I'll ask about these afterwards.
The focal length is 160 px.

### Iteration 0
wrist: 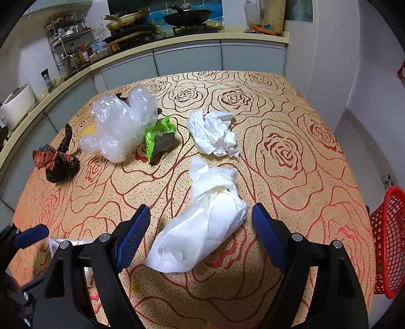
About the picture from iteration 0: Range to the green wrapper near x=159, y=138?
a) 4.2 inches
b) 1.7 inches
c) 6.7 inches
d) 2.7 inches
c
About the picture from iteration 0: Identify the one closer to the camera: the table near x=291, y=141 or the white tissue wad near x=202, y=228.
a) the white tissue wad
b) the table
a

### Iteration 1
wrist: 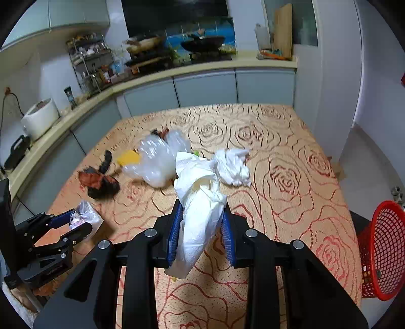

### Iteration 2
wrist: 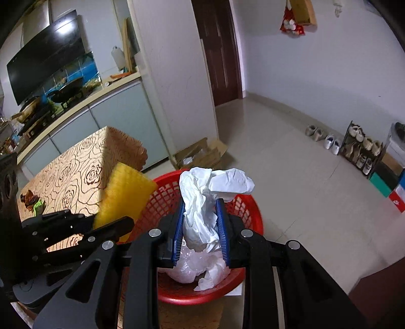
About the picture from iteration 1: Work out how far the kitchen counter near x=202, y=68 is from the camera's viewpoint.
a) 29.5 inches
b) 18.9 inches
a
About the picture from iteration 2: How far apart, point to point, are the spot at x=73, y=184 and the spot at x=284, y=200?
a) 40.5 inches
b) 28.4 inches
a
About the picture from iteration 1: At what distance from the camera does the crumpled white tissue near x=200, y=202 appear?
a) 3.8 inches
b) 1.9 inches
a
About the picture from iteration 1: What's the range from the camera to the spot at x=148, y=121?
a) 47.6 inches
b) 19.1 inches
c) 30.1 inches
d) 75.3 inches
b
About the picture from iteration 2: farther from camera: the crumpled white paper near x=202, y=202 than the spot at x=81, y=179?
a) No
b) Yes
a
